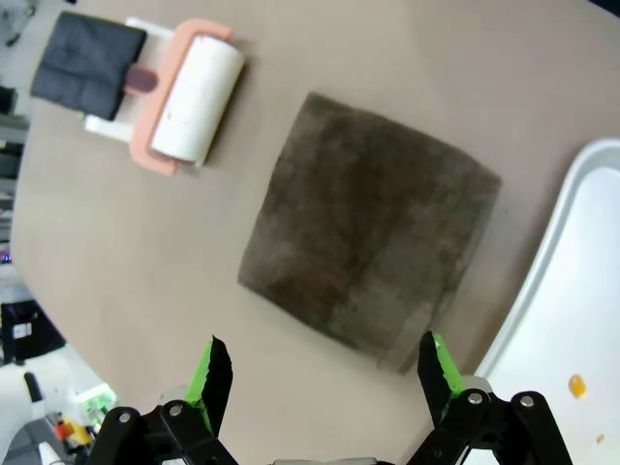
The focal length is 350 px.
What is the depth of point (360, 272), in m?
0.252
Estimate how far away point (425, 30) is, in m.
0.237
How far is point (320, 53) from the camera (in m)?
0.272
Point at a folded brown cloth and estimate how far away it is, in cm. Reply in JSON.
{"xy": [368, 227], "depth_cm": 24.9}
